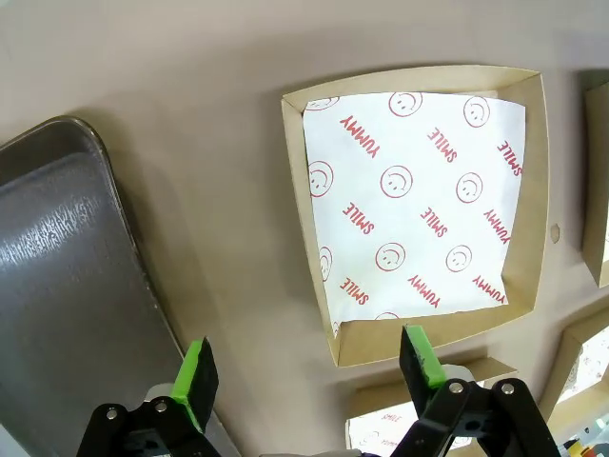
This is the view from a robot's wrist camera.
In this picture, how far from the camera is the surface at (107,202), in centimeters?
17.2 centimeters

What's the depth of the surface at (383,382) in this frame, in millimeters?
229 millimeters

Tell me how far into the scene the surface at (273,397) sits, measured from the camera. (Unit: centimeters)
22.9 centimeters

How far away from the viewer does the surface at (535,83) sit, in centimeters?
13.5 centimeters

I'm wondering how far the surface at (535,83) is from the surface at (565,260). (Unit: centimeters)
14.1 centimeters

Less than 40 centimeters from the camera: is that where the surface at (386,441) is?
yes

